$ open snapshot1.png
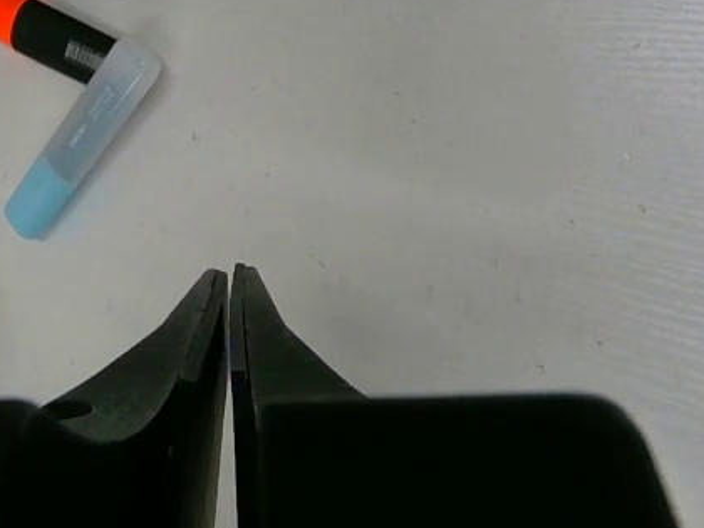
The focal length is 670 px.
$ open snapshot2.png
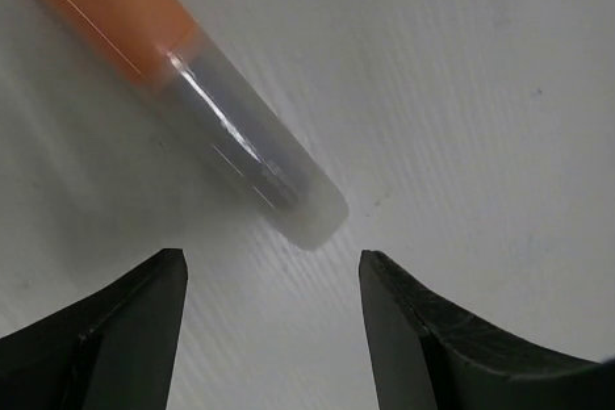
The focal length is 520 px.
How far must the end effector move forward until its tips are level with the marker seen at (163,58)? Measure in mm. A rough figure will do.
25mm.
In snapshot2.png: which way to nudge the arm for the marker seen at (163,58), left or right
Left.
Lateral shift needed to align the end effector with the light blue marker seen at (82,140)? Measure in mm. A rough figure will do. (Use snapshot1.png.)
70mm to the left.
